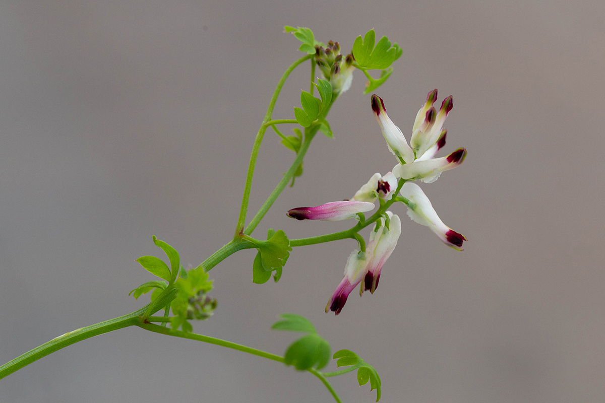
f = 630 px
From the camera's viewpoint, the farther of point column 191, row 286 and point column 384, row 51 is point column 384, row 51.
Taking depth into account, point column 384, row 51 and the raceme of flowers at column 385, row 191 are 23 mm apart.
The raceme of flowers is at a depth of 82 mm.
Seen from the camera, point column 198, row 303 lies at a depth of 73 mm.
From point column 198, row 303 to point column 191, row 286 it is 2 mm.
